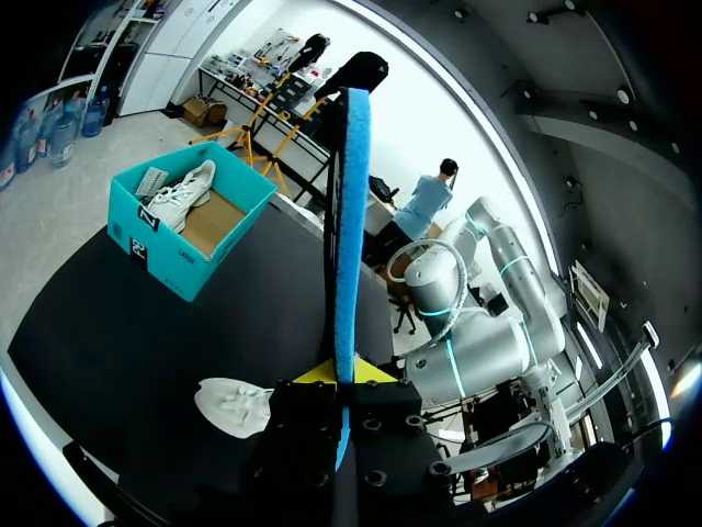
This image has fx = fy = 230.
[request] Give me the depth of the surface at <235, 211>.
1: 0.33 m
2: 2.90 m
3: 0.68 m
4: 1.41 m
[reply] 3
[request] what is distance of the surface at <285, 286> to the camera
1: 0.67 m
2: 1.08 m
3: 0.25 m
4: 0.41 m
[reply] 1
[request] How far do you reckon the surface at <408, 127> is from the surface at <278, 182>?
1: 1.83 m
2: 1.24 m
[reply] 1
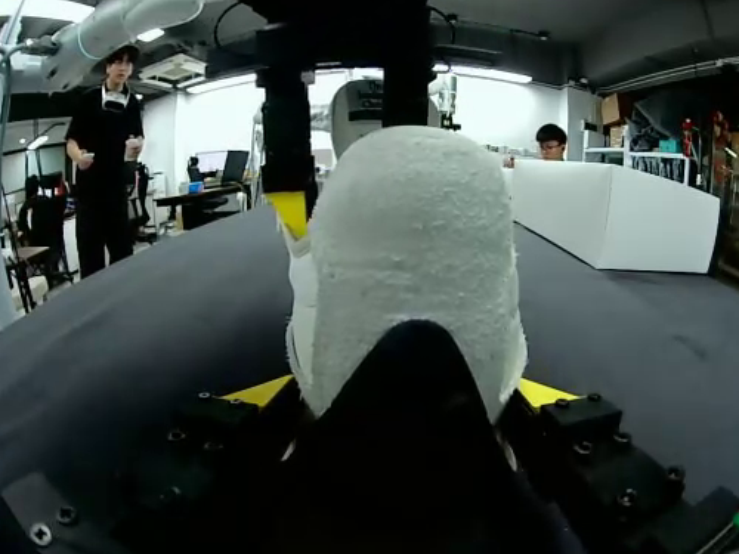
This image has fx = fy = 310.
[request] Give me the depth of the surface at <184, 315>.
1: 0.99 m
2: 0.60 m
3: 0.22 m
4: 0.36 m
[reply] 3
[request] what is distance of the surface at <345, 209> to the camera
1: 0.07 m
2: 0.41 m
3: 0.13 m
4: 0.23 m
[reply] 1
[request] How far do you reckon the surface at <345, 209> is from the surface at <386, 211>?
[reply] 0.01 m
